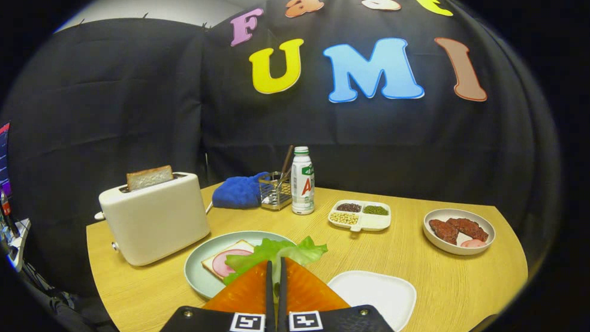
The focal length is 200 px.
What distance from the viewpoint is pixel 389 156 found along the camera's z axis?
62.9 cm

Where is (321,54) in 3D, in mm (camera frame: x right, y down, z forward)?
(119, -527, 681)

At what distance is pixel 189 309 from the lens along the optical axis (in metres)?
0.052

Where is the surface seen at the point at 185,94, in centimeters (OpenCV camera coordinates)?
(-67.1, -54.1, 102.6)

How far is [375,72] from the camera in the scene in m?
0.585

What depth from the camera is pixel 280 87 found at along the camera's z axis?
2.644 feet

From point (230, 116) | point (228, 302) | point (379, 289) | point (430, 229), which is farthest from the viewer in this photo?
point (230, 116)

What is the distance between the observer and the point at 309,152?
78.6 cm

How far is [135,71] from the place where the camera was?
0.721 metres

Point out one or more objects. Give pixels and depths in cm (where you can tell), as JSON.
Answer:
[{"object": "wooden table", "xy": [458, 284]}, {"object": "white tray", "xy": [377, 296], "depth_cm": 20.3}, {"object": "blue cloth", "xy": [240, 192], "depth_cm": 58.6}, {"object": "leafy greens", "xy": [278, 250]}, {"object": "pale green plate", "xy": [201, 275], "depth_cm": 25.1}, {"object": "white toaster", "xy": [155, 219], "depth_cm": 28.5}]

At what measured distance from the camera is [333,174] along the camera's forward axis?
0.751 m

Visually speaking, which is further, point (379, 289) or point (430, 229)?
point (430, 229)

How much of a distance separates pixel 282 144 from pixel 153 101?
0.828 m

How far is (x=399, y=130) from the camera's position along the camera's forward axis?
593 mm

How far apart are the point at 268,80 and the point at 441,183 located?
0.864 meters

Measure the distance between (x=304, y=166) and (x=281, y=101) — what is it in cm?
45.6

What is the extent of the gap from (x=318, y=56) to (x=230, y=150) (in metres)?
0.703
